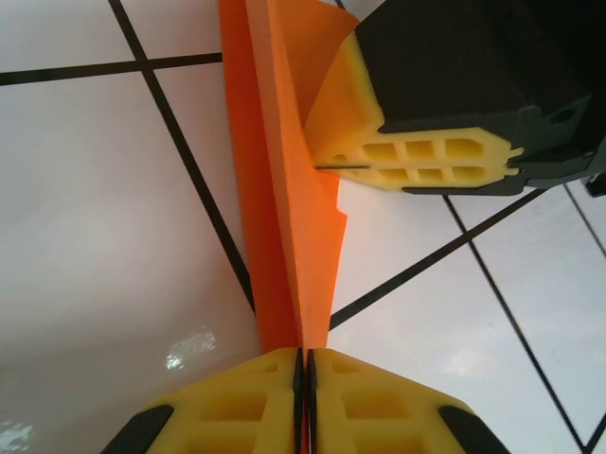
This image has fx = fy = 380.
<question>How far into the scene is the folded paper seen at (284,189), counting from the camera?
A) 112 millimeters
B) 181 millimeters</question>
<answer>A</answer>
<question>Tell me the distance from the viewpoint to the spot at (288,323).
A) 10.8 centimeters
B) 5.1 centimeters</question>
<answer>A</answer>
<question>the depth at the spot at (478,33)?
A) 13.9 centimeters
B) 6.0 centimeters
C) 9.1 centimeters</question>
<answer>C</answer>
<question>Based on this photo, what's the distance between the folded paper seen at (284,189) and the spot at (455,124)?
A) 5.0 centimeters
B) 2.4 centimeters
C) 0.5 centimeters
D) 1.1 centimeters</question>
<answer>A</answer>
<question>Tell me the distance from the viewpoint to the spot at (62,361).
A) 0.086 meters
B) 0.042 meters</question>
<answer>A</answer>
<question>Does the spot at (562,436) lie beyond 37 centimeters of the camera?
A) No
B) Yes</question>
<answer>A</answer>
